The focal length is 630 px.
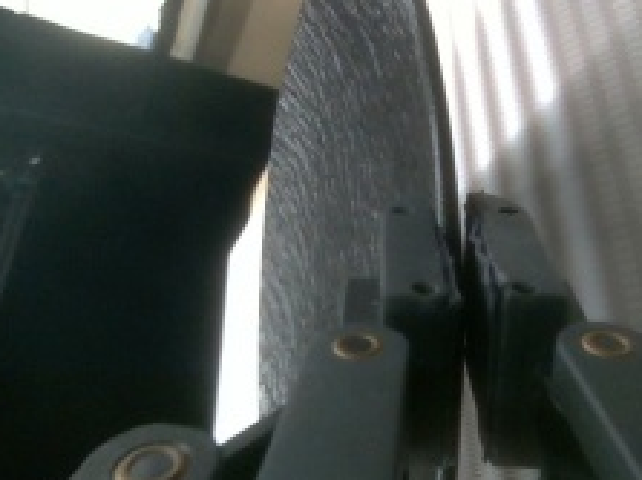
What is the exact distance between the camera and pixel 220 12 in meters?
1.840

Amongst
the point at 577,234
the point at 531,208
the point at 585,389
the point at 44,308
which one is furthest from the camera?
the point at 44,308

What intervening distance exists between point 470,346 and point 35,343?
1378 millimetres

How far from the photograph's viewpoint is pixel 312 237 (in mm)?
235

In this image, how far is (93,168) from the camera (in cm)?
139.7

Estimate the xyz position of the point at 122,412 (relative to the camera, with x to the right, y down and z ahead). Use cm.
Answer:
(-39.5, 34.7, 134.3)

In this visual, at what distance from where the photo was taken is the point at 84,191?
54.56 inches

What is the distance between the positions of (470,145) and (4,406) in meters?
1.268

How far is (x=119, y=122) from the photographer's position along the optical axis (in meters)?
1.424

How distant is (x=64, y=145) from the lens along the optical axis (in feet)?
4.540

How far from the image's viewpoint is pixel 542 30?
237mm

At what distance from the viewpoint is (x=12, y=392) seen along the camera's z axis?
130.1 cm

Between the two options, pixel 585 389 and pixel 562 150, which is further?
pixel 562 150

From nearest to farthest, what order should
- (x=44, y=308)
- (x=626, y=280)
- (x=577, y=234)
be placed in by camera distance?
(x=626, y=280) → (x=577, y=234) → (x=44, y=308)

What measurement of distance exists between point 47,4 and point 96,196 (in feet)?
5.537

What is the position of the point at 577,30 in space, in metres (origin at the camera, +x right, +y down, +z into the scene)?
(0.094, -0.077, 0.217)

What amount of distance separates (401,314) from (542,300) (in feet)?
0.058

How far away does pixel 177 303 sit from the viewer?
4.618 ft

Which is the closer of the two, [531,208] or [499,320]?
[499,320]

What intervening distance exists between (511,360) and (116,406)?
1.376 meters

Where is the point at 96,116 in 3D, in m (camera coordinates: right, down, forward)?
(-0.482, -0.271, 1.409)

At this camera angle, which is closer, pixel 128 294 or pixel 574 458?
pixel 574 458

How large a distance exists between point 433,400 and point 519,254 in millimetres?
23
